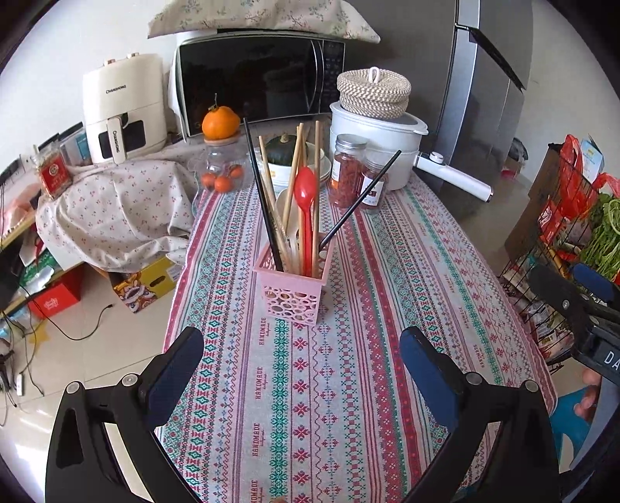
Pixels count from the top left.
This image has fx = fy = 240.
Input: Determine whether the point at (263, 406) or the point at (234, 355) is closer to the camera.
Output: the point at (263, 406)
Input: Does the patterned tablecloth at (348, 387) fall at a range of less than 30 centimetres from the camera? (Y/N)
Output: Y
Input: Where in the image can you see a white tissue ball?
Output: not in frame
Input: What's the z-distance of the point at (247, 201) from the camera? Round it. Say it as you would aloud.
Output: forty-nine centimetres
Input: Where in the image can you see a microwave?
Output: (259, 77)
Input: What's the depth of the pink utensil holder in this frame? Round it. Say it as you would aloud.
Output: twenty-five centimetres
